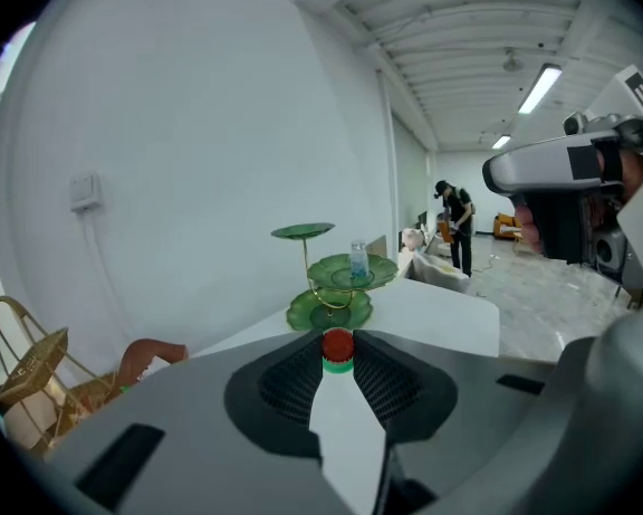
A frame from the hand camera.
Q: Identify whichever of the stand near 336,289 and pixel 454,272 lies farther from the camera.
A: pixel 454,272
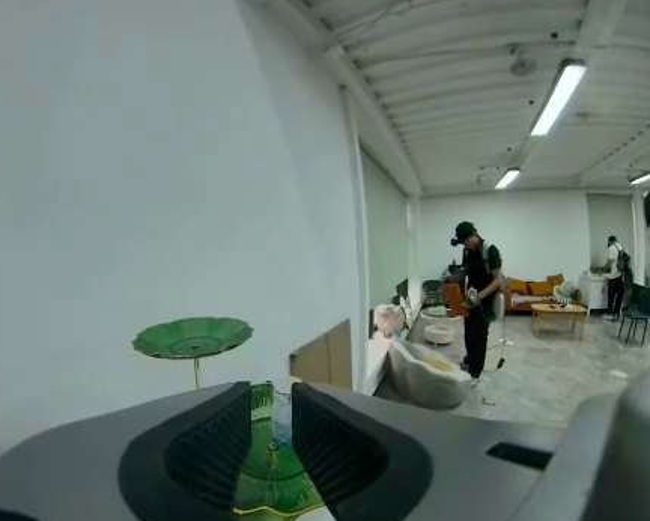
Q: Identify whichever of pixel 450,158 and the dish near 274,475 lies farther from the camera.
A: pixel 450,158
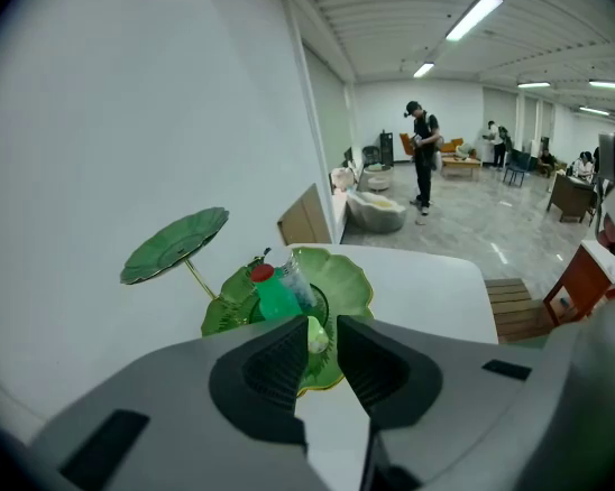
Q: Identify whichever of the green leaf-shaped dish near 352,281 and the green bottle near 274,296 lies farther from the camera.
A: the green leaf-shaped dish
